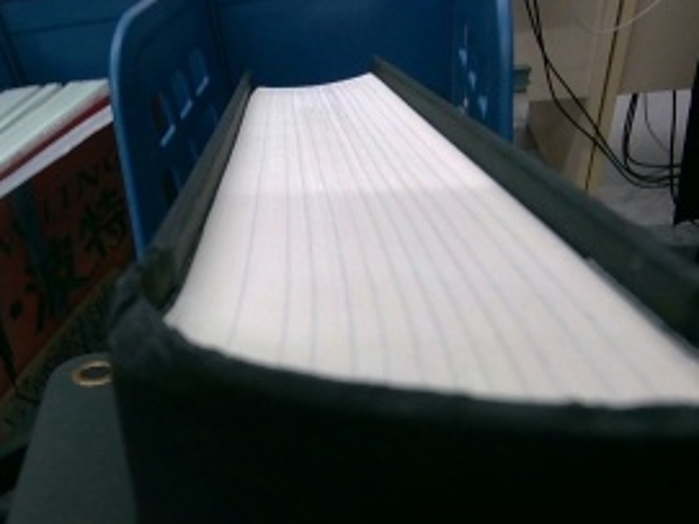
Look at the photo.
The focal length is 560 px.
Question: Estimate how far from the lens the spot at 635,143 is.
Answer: About 1.47 meters

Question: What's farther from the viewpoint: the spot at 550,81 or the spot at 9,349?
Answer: The spot at 550,81

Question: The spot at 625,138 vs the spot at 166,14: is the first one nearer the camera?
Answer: Nope

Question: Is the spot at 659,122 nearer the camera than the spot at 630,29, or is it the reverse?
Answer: The spot at 630,29

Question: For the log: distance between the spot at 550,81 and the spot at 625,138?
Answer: About 0.29 meters

